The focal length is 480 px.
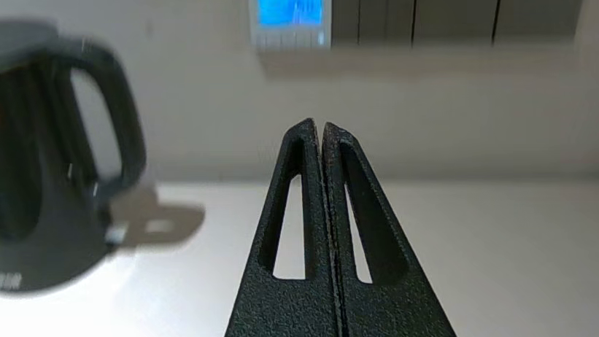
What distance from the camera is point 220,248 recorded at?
49.2cm

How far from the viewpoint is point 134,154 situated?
1.366 ft

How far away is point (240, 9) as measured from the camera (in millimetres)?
498

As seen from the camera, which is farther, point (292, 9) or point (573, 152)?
point (573, 152)

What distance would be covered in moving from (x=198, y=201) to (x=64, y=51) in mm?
244

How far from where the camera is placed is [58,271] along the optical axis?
44.3 centimetres

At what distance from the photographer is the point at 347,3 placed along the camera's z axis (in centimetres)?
48.0

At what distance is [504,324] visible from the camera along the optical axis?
41.5 centimetres

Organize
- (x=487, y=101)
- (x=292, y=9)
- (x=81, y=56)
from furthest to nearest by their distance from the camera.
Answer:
1. (x=487, y=101)
2. (x=292, y=9)
3. (x=81, y=56)

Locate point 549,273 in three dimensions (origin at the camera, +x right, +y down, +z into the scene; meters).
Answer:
(0.237, 0.100, 0.460)

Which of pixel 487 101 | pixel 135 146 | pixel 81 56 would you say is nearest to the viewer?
pixel 81 56

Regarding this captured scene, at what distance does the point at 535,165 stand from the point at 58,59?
1.778ft

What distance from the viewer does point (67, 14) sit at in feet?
1.66

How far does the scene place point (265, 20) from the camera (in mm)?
488

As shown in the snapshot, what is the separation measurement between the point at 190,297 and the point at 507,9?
1.381 feet

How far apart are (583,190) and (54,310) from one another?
0.58 metres

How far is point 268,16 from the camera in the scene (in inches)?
19.11

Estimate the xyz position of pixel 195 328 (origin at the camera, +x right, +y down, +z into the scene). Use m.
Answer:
(-0.091, 0.139, 0.413)

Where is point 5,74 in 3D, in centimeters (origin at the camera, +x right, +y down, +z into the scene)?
(-22.0, -7.0, 34.2)

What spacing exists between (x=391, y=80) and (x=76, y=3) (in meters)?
0.36

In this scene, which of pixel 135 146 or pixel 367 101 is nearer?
pixel 135 146

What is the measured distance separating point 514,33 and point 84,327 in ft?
1.65
